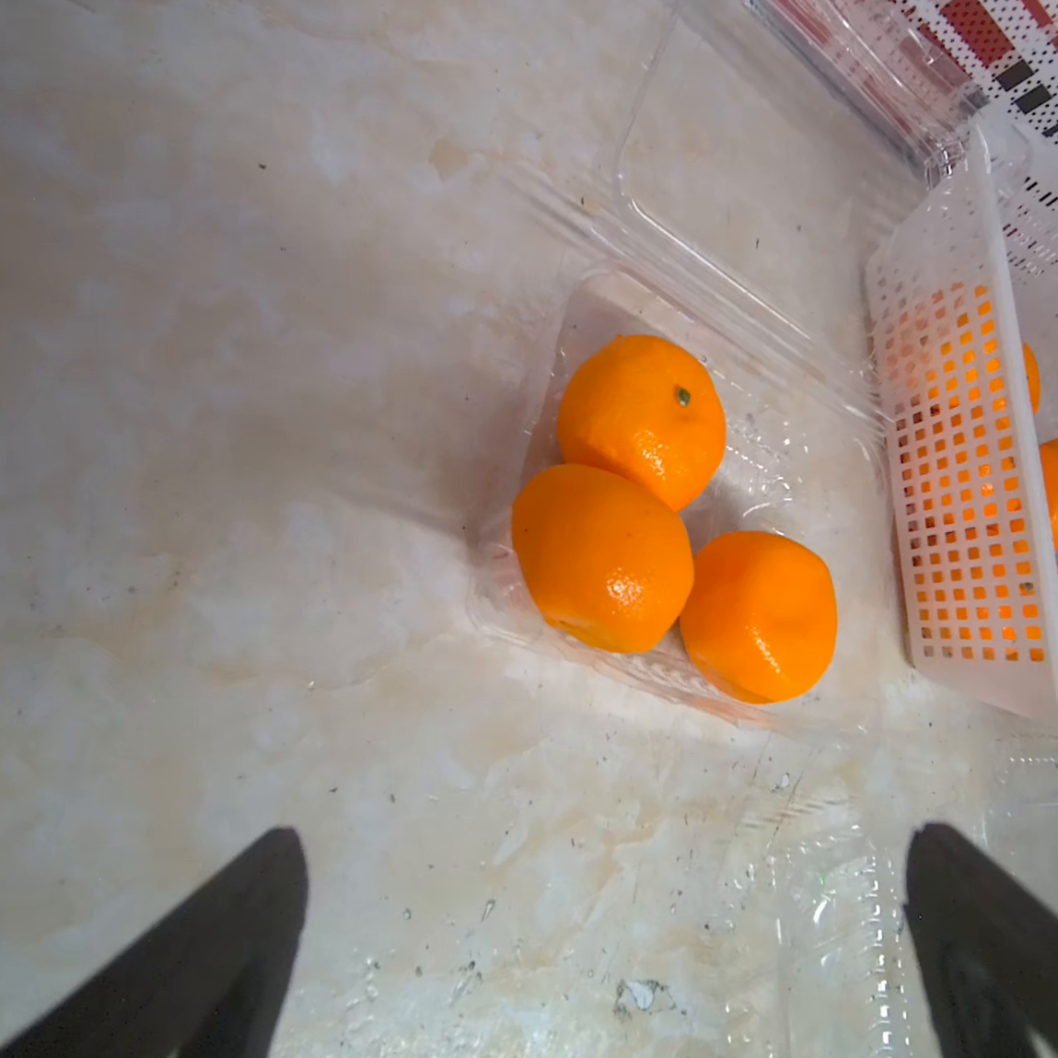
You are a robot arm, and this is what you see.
Query: Pushing the small round bright-orange fruit at <758, 618> rightward: does that bring it nearer the image centre?
Result: No
Query: If an object at the centre and the small round bright-orange fruit at <758, 618> were listed from right to left, would the small round bright-orange fruit at <758, 618> be listed after or before the centre object?
Result: Before
